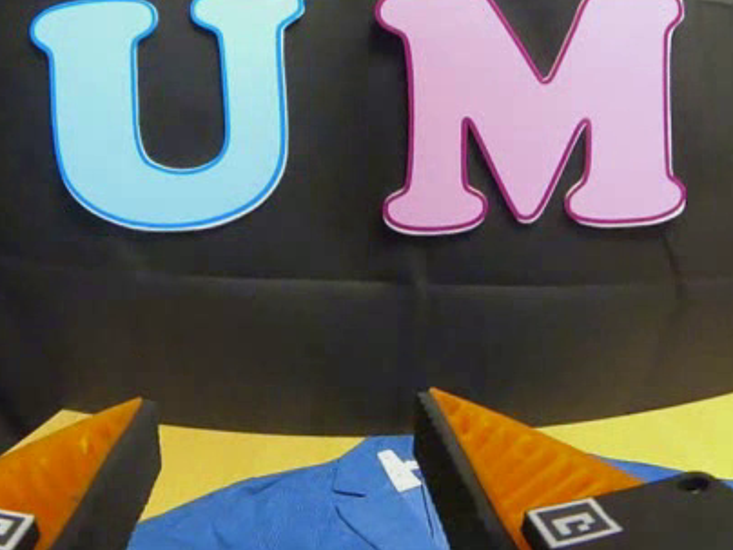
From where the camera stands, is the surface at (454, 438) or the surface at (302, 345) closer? surface at (454, 438)
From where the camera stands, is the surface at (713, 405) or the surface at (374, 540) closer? surface at (374, 540)
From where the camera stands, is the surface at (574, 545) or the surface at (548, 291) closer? surface at (574, 545)
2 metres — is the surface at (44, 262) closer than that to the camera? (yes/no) yes
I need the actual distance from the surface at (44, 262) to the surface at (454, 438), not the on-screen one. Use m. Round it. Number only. 0.74
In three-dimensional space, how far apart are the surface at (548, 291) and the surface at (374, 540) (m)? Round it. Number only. 0.38
